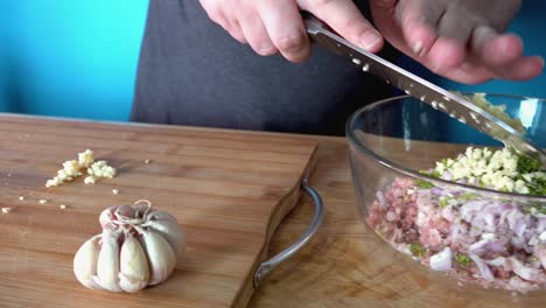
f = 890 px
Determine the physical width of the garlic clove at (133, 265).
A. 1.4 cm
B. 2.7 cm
A
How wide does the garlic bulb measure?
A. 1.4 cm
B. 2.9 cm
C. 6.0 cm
C
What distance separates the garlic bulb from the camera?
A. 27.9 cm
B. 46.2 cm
B
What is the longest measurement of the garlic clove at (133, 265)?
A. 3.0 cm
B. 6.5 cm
A
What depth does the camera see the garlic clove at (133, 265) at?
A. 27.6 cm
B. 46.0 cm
B
